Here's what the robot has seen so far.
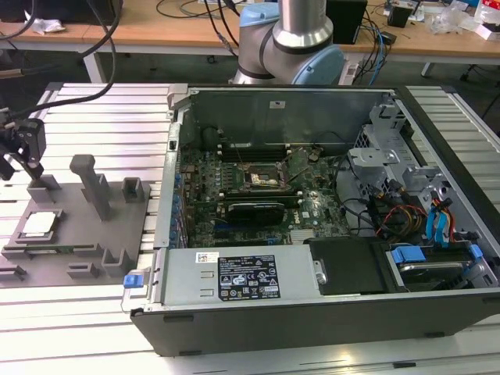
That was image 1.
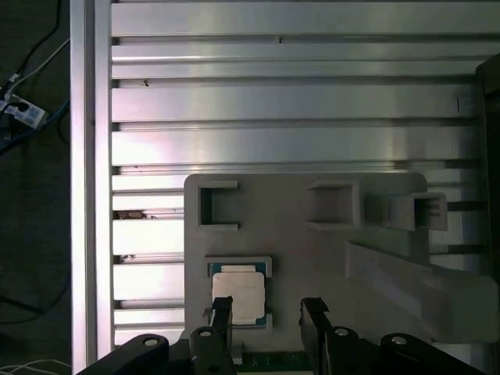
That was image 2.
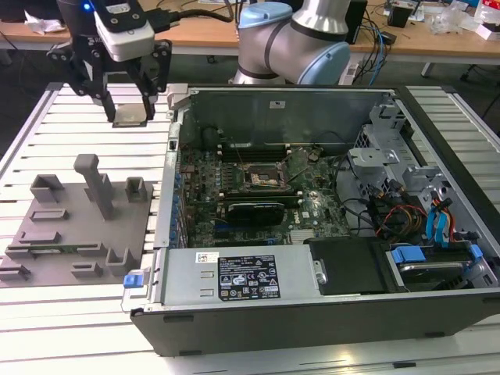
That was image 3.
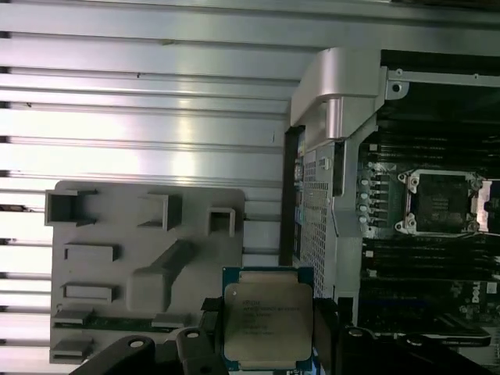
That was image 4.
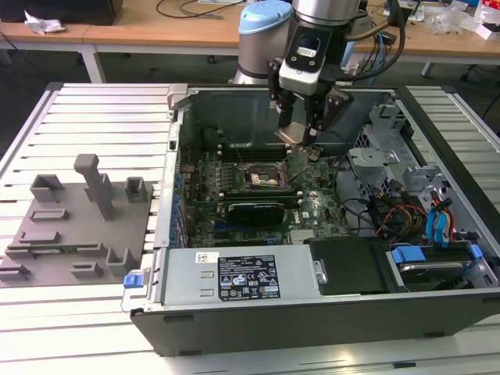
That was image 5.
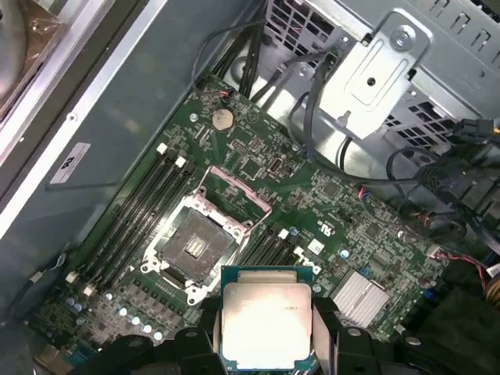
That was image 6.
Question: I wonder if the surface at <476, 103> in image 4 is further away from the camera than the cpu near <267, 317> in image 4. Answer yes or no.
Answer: Yes.

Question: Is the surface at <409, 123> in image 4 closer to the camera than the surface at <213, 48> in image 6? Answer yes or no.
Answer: No.

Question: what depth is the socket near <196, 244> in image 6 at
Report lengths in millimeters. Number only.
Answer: 301

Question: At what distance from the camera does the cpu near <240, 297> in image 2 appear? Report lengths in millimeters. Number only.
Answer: 253

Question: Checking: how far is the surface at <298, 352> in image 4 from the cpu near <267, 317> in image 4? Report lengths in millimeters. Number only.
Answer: 23

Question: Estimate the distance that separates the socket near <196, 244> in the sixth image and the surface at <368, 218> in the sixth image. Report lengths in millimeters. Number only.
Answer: 171

